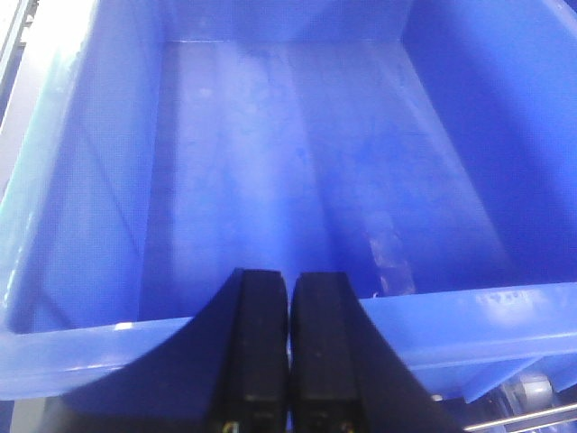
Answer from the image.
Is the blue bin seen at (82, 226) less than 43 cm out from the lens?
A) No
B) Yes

B

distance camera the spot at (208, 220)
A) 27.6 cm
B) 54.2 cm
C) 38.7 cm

C

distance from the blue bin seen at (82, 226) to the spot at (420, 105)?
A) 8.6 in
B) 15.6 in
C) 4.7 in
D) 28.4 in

B

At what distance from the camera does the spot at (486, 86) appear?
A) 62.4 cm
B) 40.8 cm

B

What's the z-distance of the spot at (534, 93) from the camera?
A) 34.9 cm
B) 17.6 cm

A

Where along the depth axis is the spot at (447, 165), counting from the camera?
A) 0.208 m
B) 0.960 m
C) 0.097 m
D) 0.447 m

D

